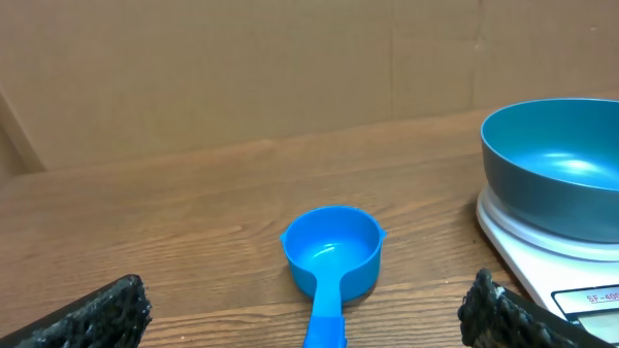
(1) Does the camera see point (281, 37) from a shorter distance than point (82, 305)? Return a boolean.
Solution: False
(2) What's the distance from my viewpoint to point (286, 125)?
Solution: 61 cm.
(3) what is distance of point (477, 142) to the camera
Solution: 50 cm.
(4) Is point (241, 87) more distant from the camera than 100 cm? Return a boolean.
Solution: False
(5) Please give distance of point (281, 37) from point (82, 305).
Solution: 53 cm.
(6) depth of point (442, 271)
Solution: 30 cm.
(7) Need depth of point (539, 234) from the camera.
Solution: 27 cm.
